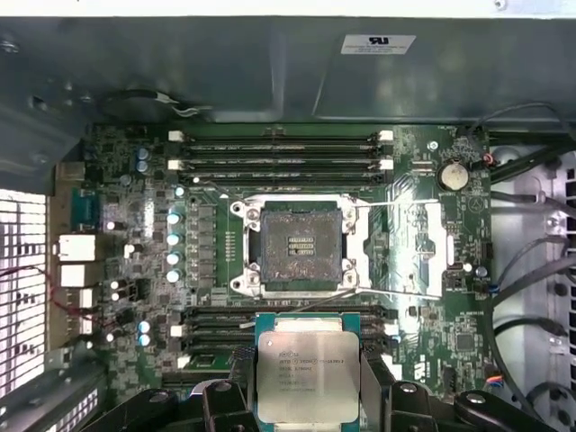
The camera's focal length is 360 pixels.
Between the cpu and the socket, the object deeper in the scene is the socket.
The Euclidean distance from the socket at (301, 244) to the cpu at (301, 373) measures 120 mm.
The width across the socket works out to 57 mm.
